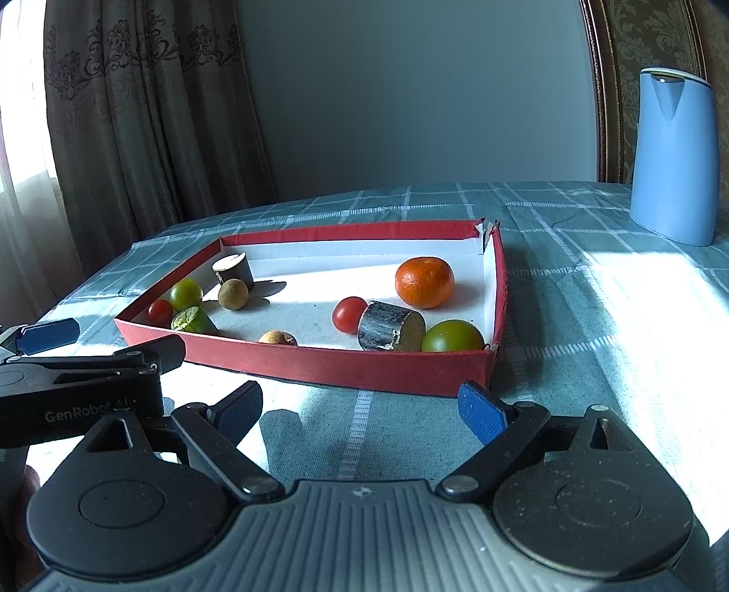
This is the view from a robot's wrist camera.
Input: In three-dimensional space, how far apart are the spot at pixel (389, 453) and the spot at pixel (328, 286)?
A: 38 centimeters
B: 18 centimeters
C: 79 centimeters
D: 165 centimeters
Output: B
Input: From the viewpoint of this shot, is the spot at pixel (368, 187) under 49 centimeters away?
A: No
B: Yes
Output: A
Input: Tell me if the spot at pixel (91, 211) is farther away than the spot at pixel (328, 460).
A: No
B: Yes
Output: B
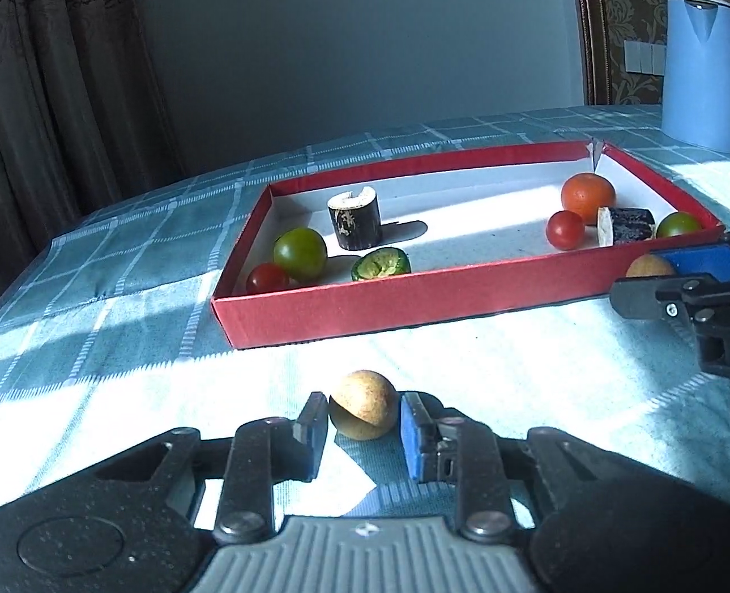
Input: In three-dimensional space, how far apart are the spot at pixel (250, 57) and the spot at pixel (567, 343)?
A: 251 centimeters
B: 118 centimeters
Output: B
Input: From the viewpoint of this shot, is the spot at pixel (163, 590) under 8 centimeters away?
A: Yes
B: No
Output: A
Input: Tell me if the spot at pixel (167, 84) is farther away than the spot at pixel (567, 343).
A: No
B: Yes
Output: B
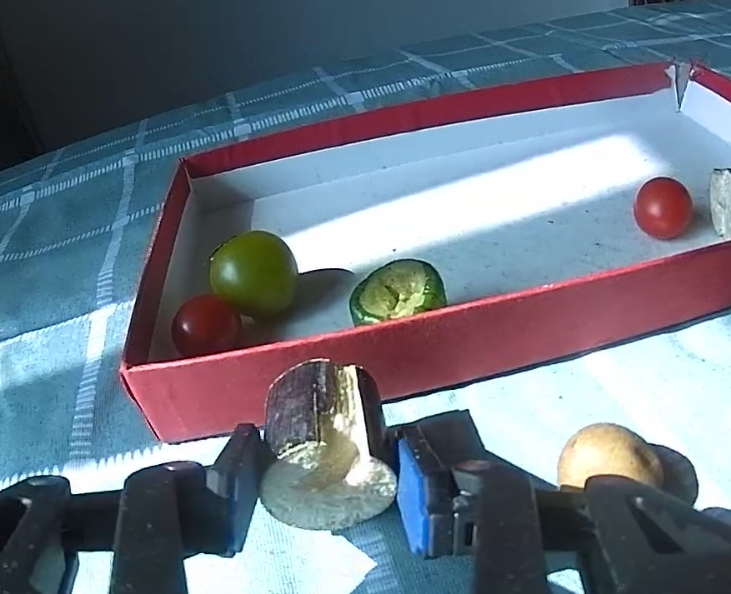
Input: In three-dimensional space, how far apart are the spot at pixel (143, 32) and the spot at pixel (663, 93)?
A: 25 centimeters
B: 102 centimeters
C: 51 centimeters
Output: B
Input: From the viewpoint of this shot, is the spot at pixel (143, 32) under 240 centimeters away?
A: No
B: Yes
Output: B
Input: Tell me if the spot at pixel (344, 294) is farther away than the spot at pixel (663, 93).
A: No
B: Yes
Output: A
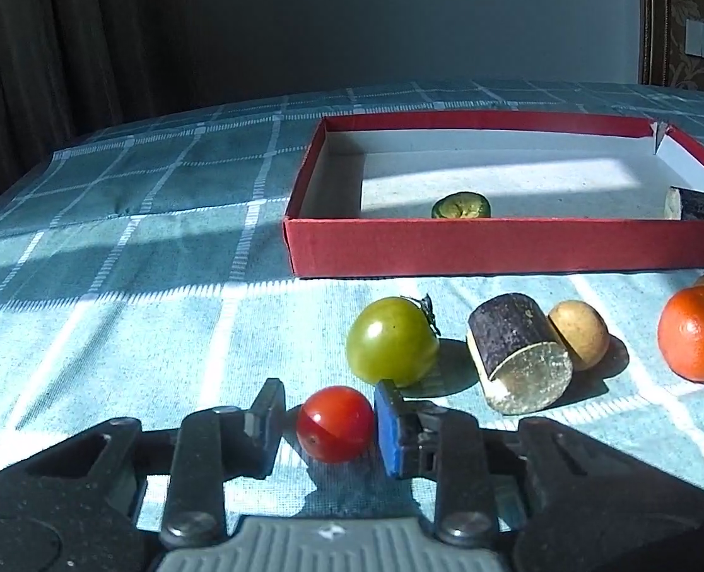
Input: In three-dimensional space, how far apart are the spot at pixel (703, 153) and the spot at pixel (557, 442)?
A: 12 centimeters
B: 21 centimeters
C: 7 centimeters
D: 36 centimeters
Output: D
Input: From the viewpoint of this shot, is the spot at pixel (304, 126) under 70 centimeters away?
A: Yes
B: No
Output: A
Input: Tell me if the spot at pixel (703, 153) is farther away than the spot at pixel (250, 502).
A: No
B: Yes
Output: B
